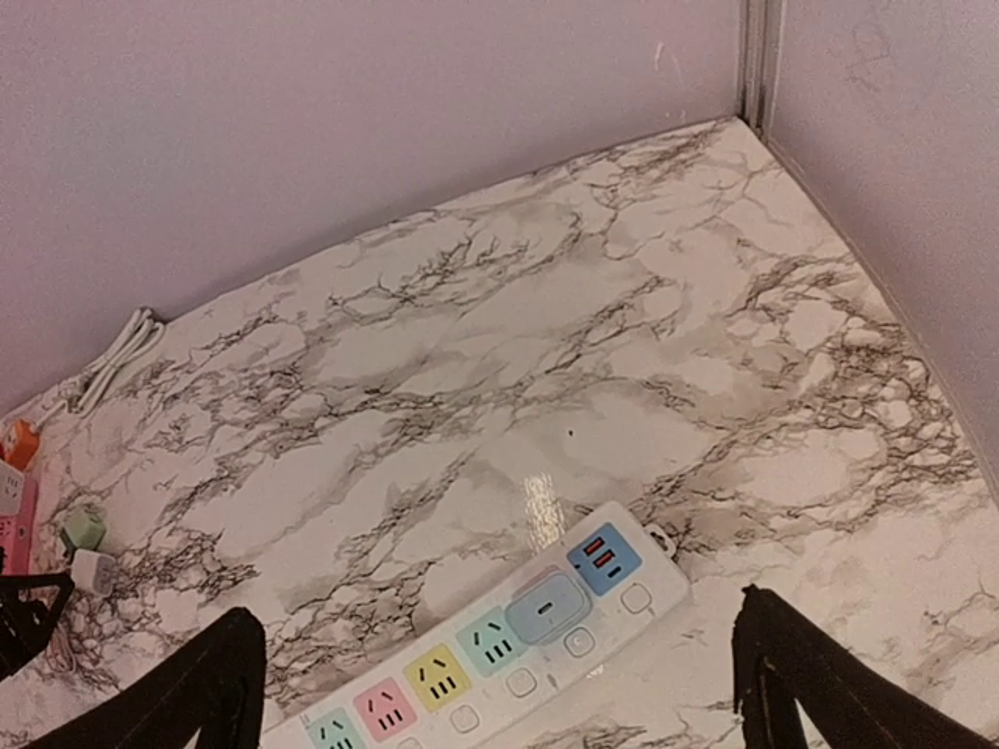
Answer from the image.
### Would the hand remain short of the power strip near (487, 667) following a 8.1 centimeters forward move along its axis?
Yes

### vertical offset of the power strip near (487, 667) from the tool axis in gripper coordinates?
19.7 centimeters down

